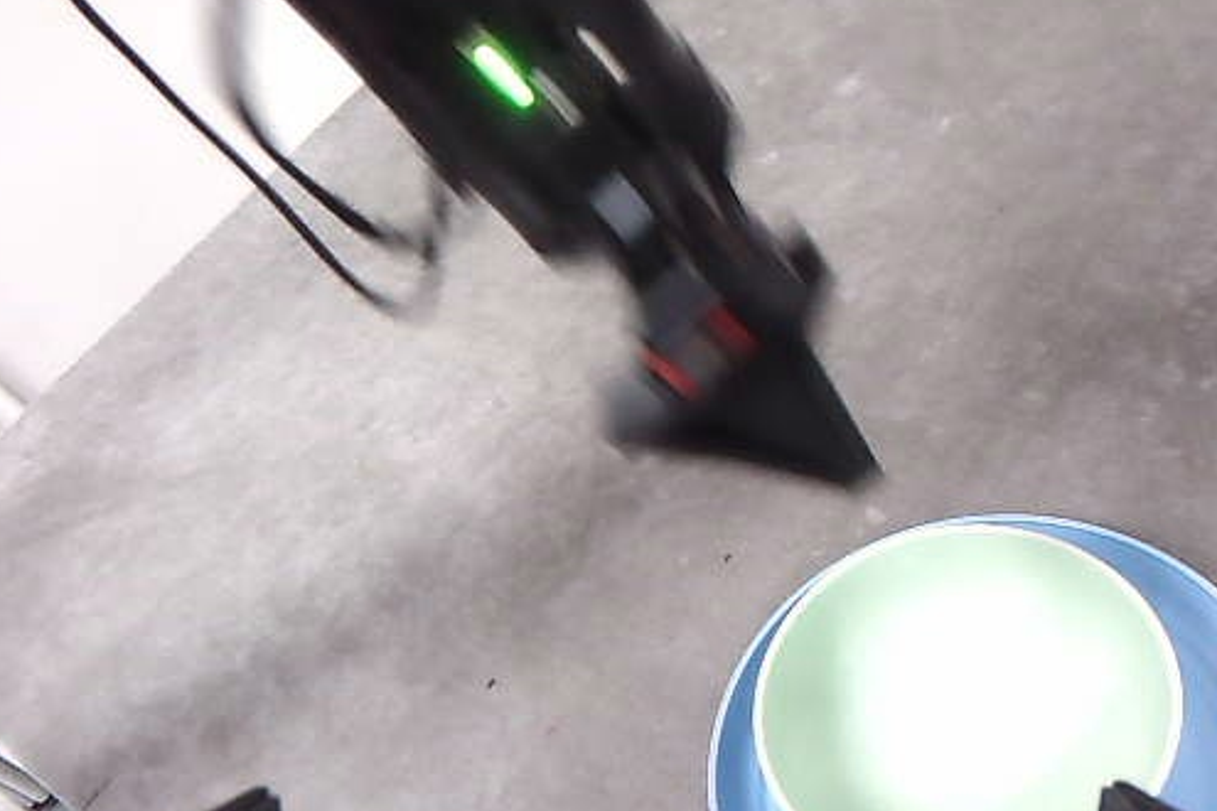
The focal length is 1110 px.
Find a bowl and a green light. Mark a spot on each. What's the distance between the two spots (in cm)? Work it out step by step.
Bowl: pixel (960, 679), depth ≈ 42.0 cm
Green light: pixel (490, 60), depth ≈ 26.9 cm
Gap across the image ≈ 22.5 cm
Depth gap = 42.0 - 26.9 = 15.1 cm
Total distance = sqrt(gap across the image^2 + depth gap^2) = sqrt(22.5^2 + 15.1^2) = 27.1 cm
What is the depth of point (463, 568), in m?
0.55
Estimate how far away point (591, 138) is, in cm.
28.1
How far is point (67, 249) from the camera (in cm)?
131.2
